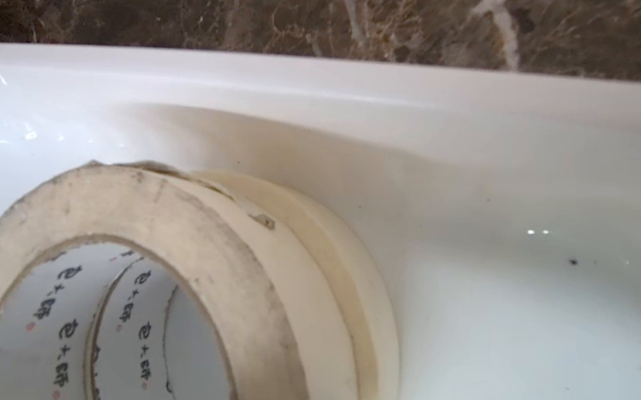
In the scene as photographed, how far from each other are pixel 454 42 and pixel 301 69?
83 millimetres

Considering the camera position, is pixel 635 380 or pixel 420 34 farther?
pixel 420 34

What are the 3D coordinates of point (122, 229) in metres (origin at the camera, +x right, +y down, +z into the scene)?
(-0.045, 0.006, 0.100)

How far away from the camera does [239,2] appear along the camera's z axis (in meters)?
0.188

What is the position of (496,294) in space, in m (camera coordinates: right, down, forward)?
(0.055, 0.027, 0.144)

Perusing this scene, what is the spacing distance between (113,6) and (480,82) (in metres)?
0.197

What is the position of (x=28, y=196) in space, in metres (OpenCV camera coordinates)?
(-0.073, -0.001, 0.108)

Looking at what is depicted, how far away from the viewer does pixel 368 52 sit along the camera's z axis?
167mm

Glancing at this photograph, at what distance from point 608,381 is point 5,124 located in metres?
0.255

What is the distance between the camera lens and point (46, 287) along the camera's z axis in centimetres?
11.8

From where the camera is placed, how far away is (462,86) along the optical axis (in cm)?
8.4

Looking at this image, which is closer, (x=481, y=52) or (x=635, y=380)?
(x=635, y=380)

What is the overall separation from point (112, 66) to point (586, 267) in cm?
14.3

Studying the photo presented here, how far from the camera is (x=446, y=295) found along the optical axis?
0.489 ft

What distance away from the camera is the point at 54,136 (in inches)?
7.92

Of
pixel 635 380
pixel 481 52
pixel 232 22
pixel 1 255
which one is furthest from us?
pixel 232 22

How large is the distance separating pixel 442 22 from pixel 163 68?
10.0cm

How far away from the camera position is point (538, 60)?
0.147 meters

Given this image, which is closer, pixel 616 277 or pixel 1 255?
pixel 1 255

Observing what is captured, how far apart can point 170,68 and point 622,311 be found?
0.139 meters

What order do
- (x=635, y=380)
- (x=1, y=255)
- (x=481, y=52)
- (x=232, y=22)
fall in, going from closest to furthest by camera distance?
(x=1, y=255), (x=635, y=380), (x=481, y=52), (x=232, y=22)

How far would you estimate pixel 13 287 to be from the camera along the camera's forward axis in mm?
109

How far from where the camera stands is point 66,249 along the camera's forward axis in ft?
0.345
